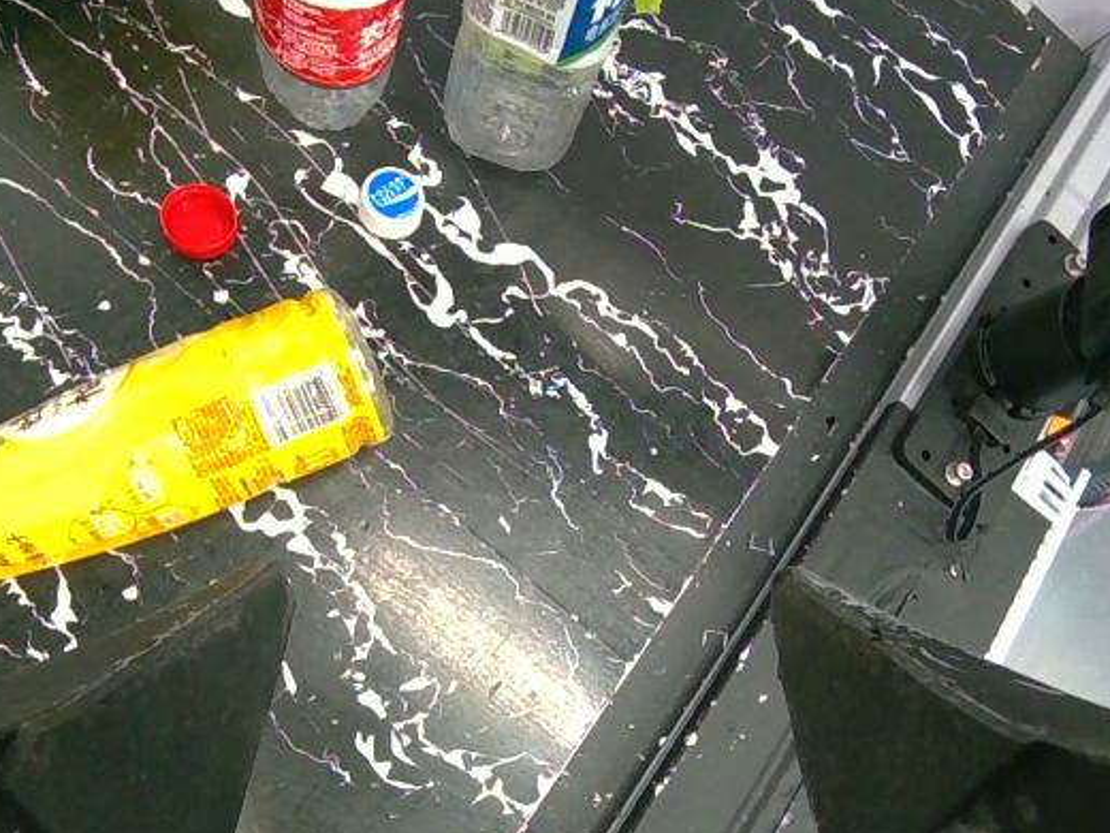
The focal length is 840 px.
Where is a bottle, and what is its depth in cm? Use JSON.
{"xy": [329, 9], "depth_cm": 31.8}
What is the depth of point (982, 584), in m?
0.458
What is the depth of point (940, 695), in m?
0.089
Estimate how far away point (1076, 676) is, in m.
0.467
